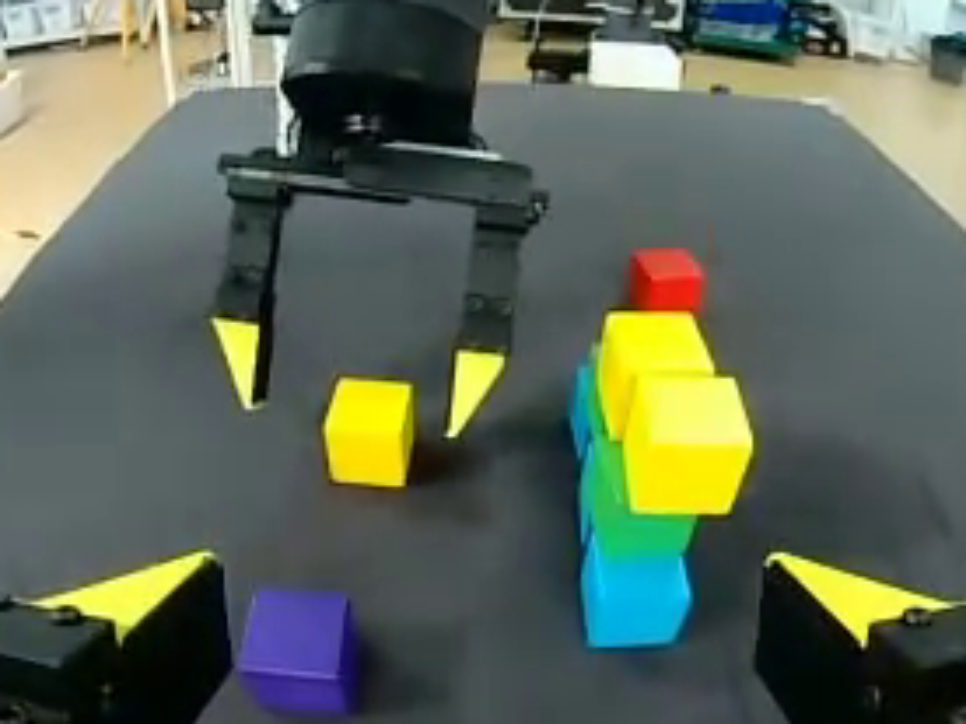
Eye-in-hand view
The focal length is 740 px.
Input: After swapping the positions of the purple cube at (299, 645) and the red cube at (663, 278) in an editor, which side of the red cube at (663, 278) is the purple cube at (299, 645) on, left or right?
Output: Right
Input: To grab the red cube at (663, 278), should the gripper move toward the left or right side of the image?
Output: Right
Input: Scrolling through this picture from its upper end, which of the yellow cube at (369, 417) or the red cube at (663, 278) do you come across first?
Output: The red cube
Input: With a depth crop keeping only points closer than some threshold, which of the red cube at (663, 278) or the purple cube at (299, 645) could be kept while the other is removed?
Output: The purple cube
